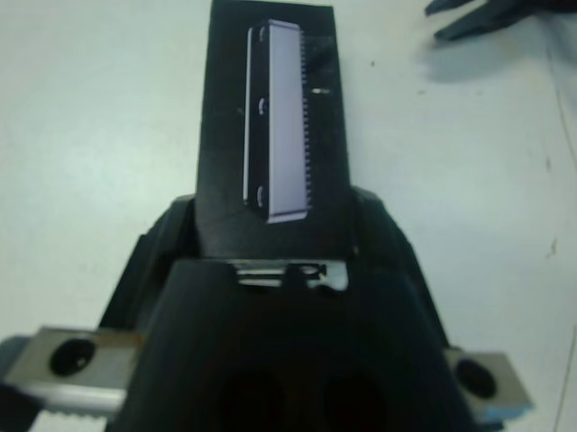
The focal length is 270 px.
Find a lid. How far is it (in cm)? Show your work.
Pixel: (271, 90)
Edges: (202, 130), (343, 130)
Span in pixels = 343 - 202 = 141 px
Actual span: about 5.4 cm
Depth = focal length * actual span / span in pixels = 270 * 5.4 / 141 = 10.3 cm
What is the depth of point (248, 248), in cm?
9.0
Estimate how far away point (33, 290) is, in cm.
12.3
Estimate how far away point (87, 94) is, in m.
0.132
